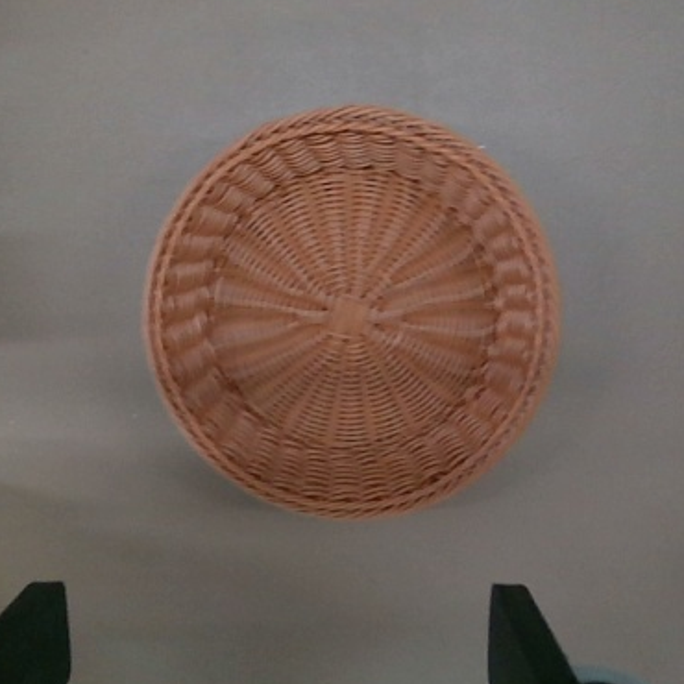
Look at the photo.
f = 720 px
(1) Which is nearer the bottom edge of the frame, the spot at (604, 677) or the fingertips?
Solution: The spot at (604, 677).
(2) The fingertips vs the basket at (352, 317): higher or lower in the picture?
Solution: Lower.
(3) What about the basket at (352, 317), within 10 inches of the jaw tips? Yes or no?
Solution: No.
